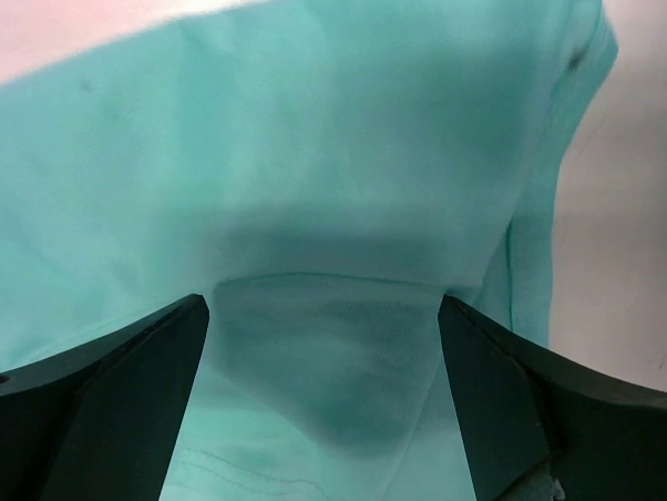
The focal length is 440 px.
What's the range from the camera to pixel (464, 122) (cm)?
It's 13.8 cm away.
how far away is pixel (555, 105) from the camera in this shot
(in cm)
Approximately 13.3 cm.
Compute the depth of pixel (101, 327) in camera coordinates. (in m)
0.177 m, roughly.
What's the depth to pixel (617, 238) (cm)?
Around 14.5 cm.
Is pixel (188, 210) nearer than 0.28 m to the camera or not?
yes
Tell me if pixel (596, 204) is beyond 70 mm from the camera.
yes
